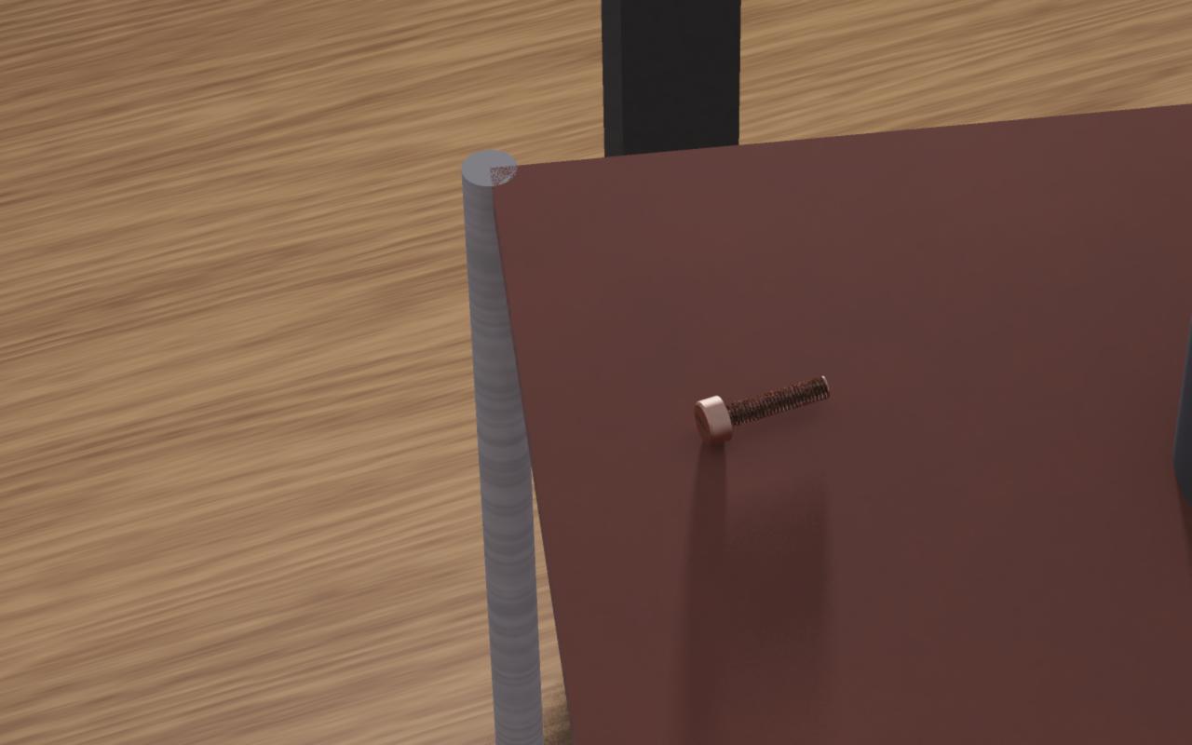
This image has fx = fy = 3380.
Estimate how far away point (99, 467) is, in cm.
265.0
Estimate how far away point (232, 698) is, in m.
2.474
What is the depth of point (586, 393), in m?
0.703
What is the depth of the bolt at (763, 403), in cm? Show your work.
True size ≈ 2.9 cm
Edges: (696, 426), (827, 383)
Size in pixels = √((827 − 696)² + (426 − 383)²) = 138 px
Distance = focal length × true size ÷ size in pixels = 3380 × 2.9 ÷ 138 = 71.0 cm
